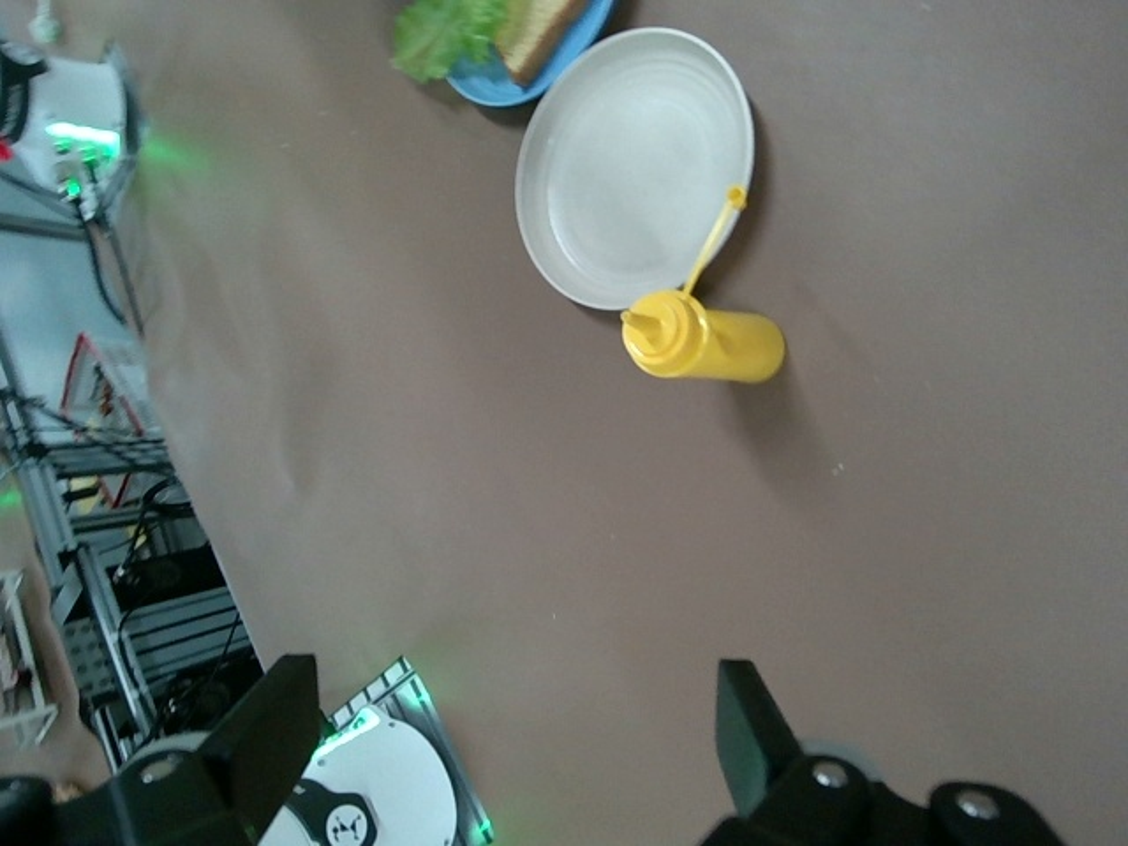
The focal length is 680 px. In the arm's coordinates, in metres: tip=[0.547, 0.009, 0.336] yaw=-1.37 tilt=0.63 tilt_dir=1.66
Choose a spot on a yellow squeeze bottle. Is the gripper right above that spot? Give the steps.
Yellow squeeze bottle: pixel (675, 339)
Spot straight below the gripper: (852, 493)
Offset right in the picture ≈ -0.053 m
Offset up in the picture ≈ 0.094 m
Picture right, in the arm's axes = (cos(yaw), sin(yaw)) = (cos(-1.37), sin(-1.37)) = (0.199, -0.980)
Picture up, in the arm's axes = (-sin(yaw), cos(yaw)) = (0.980, 0.199)
Move = offset right * picture right + offset up * picture up = -0.053 * (0.199, -0.980) + 0.094 * (0.980, 0.199) = (0.082, 0.071) m
Goal = tip + move = (0.547, 0.009) + (0.082, 0.071) = (0.629, 0.080) m
Distance to move = sqrt(0.082^2 + 0.071^2) = 0.108 m
Lined up (within 0.02 m)? 0.108 >= 0.02, so no
